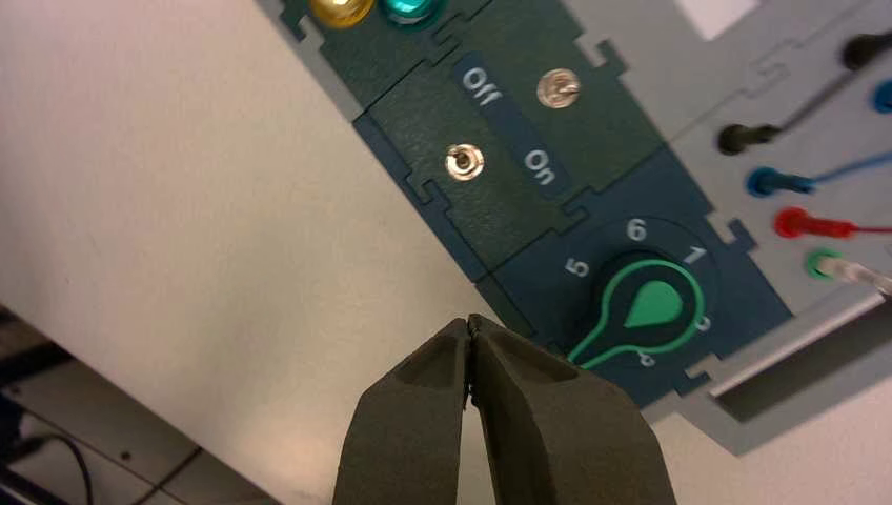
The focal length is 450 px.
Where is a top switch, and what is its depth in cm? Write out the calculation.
Pixel: (558, 86)
Endpoints: (538, 88), (580, 88)
Size in the image = 580 - 538 = 42 px
Real size ≈ 1.9 cm
Distance = focal length * real size / size in the image = 450 * 1.9 / 42 = 20.4 cm
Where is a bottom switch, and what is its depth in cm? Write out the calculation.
Pixel: (463, 162)
Endpoints: (445, 163), (484, 163)
Size in the image = 484 - 445 = 39 px
Real size ≈ 1.8 cm
Distance = focal length * real size / size in the image = 450 * 1.8 / 39 = 20.8 cm
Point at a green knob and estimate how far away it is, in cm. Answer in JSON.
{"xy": [652, 305], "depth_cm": 18.9}
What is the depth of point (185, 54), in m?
0.314
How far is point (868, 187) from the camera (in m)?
0.189
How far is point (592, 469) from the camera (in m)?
0.070
